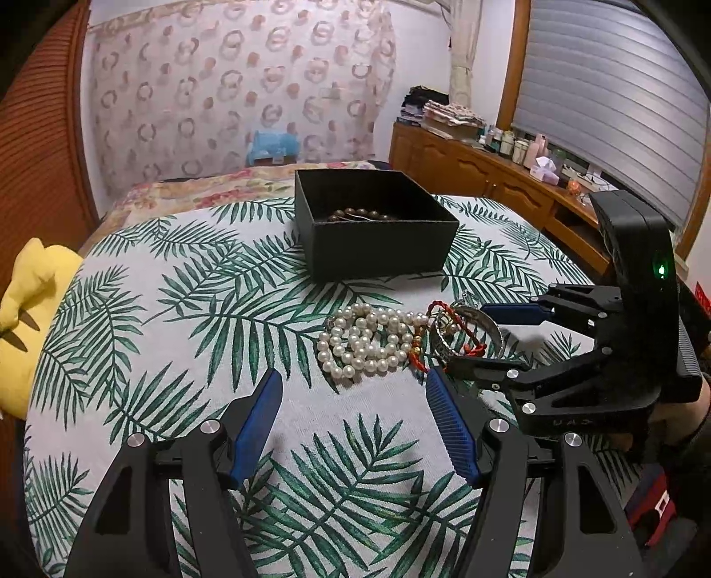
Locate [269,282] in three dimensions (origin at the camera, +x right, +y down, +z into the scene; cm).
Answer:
(-7.2, -1.7, 22.1)

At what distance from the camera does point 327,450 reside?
0.133m

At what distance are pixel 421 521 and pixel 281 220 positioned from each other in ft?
1.004

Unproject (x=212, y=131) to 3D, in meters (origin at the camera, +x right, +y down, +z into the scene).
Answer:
(-1.008, -1.214, 1.466)

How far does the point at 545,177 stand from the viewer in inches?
40.37

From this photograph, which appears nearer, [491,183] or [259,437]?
[259,437]

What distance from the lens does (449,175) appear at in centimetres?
156.1

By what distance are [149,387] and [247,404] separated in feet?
0.364

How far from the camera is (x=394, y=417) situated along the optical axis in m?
0.151

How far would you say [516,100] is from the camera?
1274 millimetres

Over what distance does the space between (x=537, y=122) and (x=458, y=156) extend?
67.5 centimetres

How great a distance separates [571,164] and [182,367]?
6.359 ft

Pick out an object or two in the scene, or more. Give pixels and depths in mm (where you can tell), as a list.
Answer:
- pearl strand (366,342)
- bed (200,190): 1043 mm
- yellow plush toy (26,311)
- wooden dresser (489,169): 1262 mm
- red cord bracelet (462,340)
- brown bead bracelet (362,214)

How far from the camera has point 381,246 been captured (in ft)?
0.705

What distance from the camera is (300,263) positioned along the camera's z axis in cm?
24.4

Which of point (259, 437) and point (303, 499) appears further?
point (303, 499)

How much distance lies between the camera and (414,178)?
190.1 cm

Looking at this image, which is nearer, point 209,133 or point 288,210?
point 288,210
